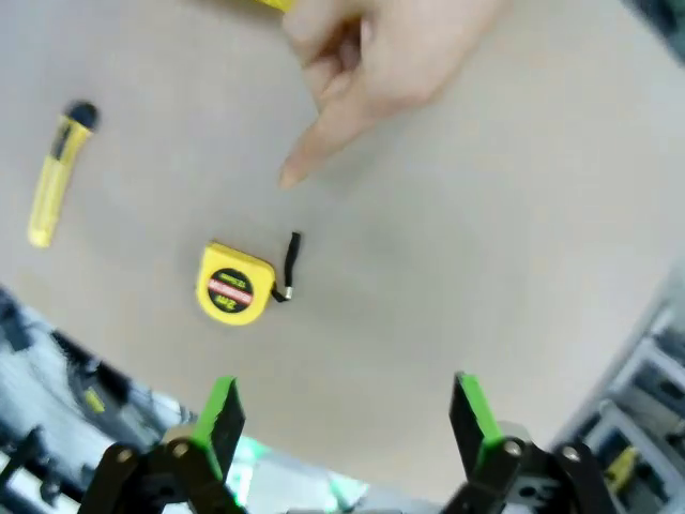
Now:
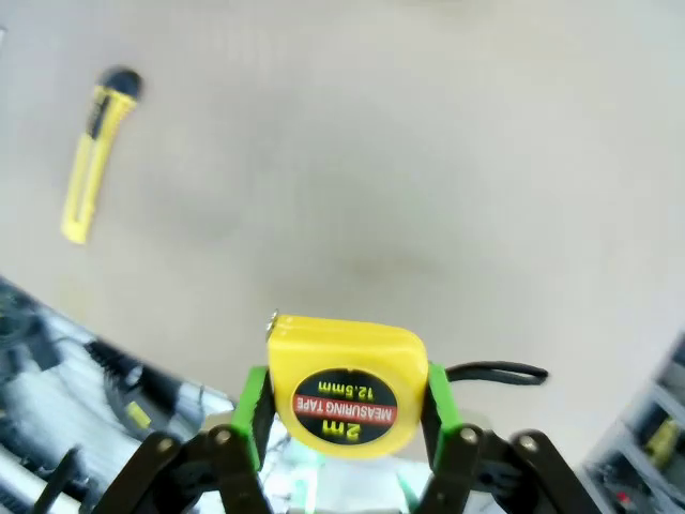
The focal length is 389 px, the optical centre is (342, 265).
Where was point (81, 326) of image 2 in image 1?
[46, 318]
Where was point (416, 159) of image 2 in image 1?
[326, 197]
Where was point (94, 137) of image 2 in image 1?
[58, 159]
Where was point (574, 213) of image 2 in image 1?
[484, 254]
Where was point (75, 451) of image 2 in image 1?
[37, 431]
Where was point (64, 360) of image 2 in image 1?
[33, 344]
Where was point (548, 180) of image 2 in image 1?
[458, 222]
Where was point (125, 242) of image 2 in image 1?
[81, 251]
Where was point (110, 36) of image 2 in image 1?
[76, 69]
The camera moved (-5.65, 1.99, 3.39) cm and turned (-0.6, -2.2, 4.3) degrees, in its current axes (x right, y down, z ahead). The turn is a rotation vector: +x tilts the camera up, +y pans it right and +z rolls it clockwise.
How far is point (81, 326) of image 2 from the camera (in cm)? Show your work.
Same point in image 1: (46, 318)
Lens distortion: too large to triangulate
Estimated depth ≈ 30.3 cm
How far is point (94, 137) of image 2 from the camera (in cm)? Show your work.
Same point in image 1: (58, 159)
Lens distortion: too large to triangulate
Estimated depth ≈ 24.0 cm
